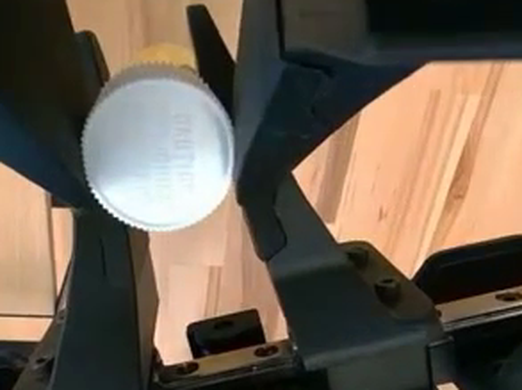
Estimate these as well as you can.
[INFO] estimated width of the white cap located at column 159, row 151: 2.5cm
